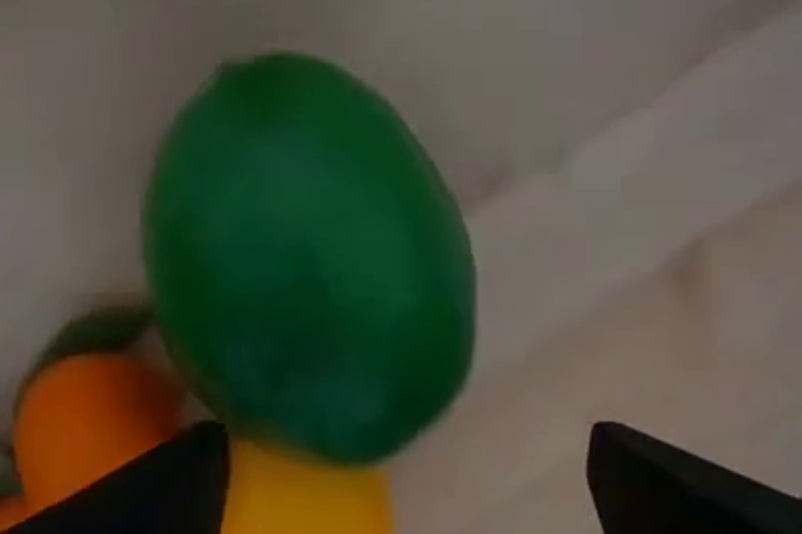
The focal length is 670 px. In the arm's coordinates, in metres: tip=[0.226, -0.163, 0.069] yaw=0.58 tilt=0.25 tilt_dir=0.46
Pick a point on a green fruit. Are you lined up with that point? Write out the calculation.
Green fruit: at (307, 244)
Spot straight below the gripper: (380, 397)
Error right in the picture ≈ -0.014 m
Error up in the picture ≈ 0.032 m
Picture right, in the arm's axes = (cos(yaw), sin(yaw)) = (cos(0.58), sin(0.58)) = (0.836, 0.548)
Picture up, in the arm's axes = (-sin(yaw), cos(yaw)) = (-0.548, 0.836)
Move = error right × picture right + error up × picture up = -0.014 × (0.836, 0.548) + 0.032 × (-0.548, 0.836) = (-0.029, 0.019) m
New position = tip + move = (0.226, -0.163) + (-0.029, 0.019) = (0.197, -0.144) m
Length of the move = √((-0.029)² + 0.019²) = 0.035 m
Lined up (within 0.02 m)? 0.035 ≥ 0.02, so no
